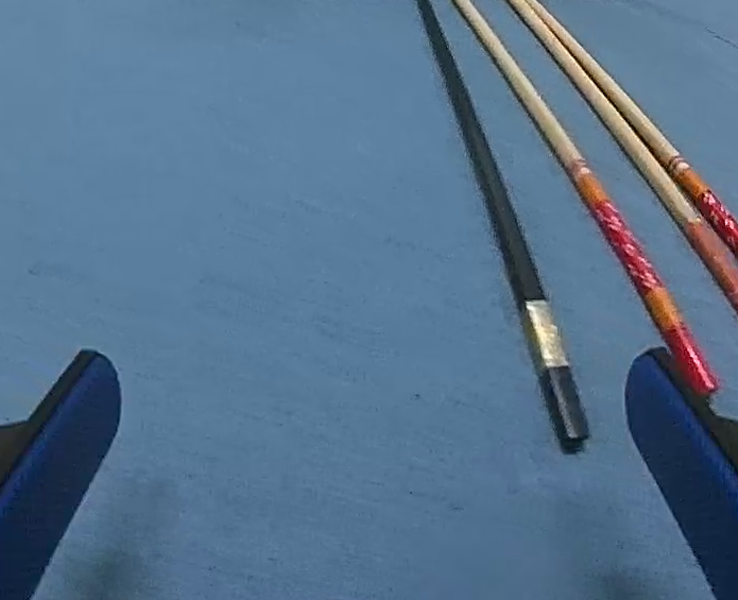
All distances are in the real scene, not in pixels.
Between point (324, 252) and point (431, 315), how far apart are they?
3.5 centimetres

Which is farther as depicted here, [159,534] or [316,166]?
[316,166]

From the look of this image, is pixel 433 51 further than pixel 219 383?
Yes

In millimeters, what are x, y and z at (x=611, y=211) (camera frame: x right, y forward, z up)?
(75, 192, 26)

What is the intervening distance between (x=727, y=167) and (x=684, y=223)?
4.8cm

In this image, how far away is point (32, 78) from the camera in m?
0.221

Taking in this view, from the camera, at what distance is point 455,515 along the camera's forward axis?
0.464 ft

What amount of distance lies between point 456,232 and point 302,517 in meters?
0.094

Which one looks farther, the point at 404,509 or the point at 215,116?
the point at 215,116

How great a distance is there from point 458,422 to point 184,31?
0.623 feet

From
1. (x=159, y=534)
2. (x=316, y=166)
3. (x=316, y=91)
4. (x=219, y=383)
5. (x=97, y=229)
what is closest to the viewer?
(x=159, y=534)

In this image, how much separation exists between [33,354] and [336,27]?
175 millimetres

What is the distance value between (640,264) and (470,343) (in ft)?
0.191

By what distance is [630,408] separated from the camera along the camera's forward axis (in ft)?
0.380

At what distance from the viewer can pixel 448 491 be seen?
14.4 cm

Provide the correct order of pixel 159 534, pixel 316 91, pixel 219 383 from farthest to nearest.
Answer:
pixel 316 91 → pixel 219 383 → pixel 159 534

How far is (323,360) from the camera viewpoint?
0.163 meters

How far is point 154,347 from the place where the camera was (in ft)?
0.528

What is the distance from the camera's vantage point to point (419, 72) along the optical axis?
23.5 cm

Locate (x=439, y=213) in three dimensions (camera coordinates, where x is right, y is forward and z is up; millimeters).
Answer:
(21, 194, 26)

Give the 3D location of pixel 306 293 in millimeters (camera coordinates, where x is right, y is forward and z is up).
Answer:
(-17, 174, 2)

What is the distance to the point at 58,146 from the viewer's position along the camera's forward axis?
0.658ft

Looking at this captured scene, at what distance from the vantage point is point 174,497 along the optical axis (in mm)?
139
